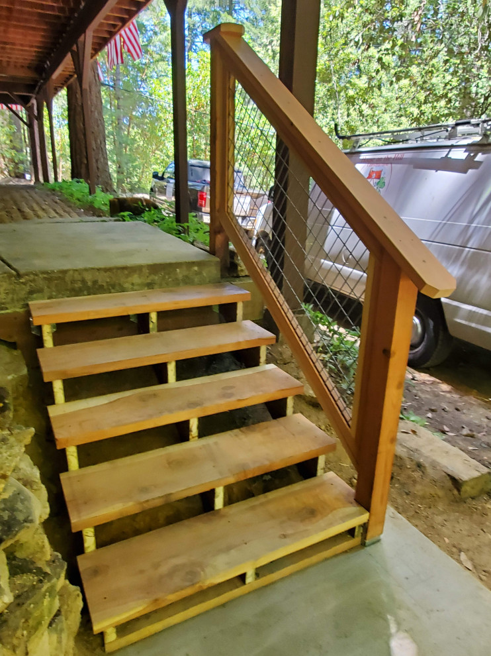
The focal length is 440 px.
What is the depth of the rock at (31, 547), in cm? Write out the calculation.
Edge pixels: (7, 557), (47, 539)
Physical size ≈ 11.9 cm
Apparent size = √((47 - 7)² + (557 - 539)²) = 44 px
Depth = focal length · physical size / apparent size = 440 · 11.9 / 44 = 119.0 cm
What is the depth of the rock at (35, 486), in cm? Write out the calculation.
Edge pixels: (17, 462), (50, 512)
Physical size ≈ 17.3 cm
Apparent size = √((50 - 17)² + (512 - 462)²) = 60 px
Depth = focal length · physical size / apparent size = 440 · 17.3 / 60 = 126.9 cm
